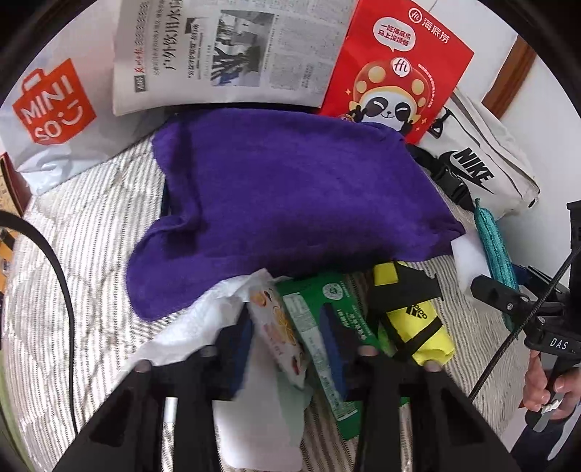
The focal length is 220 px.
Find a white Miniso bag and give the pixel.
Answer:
(51, 113)

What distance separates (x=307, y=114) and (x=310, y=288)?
23.4 centimetres

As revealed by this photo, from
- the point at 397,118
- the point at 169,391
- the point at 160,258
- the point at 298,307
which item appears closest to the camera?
the point at 169,391

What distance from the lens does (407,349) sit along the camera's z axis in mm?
138

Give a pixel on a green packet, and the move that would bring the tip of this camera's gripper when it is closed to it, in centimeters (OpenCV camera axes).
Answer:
(307, 292), offset (1.6, -0.5, 3.4)

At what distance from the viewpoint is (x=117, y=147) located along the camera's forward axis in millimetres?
194

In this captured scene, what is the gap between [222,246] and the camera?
17.5 centimetres

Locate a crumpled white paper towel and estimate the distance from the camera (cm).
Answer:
(203, 323), 12.8 cm

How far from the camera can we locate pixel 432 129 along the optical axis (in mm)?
310

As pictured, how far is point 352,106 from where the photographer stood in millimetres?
269

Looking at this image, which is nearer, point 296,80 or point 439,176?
point 296,80

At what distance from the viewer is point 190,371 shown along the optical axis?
65 mm

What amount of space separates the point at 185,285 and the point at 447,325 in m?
0.265

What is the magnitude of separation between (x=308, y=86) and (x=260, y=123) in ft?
0.275

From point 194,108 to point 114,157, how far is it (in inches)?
4.78

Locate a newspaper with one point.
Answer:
[232, 55]

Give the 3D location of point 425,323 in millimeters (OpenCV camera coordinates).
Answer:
(119, 62, 158)

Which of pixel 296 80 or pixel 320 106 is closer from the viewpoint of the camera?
pixel 296 80

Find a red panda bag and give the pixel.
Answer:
[396, 73]

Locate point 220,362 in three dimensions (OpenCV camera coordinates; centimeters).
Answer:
(-2.5, 4.2, 7.5)

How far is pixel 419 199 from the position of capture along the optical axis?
0.267 m

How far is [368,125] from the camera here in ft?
0.959

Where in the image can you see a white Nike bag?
[483, 167]
